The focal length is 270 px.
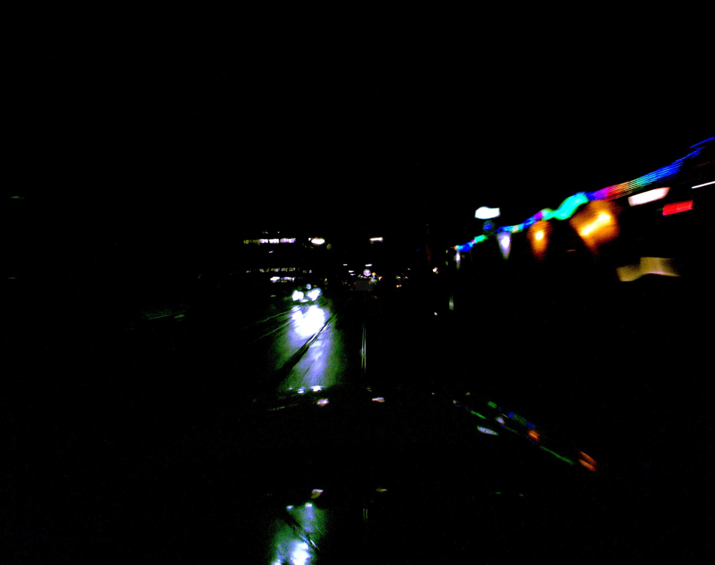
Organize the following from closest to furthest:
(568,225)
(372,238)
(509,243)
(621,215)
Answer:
(621,215)
(568,225)
(509,243)
(372,238)

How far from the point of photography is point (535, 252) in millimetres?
16404

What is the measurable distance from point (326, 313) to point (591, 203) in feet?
43.6

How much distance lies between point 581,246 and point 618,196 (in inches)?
112

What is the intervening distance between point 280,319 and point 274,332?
355cm

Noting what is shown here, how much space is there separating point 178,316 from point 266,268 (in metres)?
31.6

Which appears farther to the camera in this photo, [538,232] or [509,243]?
[509,243]

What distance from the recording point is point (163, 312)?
11.3 meters

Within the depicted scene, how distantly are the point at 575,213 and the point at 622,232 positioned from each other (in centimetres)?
266

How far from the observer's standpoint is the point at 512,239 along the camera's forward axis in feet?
61.9

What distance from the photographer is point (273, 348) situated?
6.42 meters

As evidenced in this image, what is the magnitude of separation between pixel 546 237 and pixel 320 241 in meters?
28.9

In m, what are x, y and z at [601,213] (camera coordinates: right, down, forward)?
(10.55, -2.94, 11.82)

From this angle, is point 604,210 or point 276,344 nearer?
point 276,344

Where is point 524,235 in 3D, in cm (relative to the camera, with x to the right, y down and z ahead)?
(1071, -296, 1772)

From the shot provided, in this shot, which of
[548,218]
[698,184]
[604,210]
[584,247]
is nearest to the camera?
[698,184]

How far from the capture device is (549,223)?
15176mm

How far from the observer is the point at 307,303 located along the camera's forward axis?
21257 millimetres

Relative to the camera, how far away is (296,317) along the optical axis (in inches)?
482

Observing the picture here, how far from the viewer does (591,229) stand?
40.4ft

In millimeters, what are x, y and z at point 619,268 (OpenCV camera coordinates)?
(10742, -536, 11185)

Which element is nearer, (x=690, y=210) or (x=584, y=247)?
(x=690, y=210)

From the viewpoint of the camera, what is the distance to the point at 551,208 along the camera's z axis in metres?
14.8
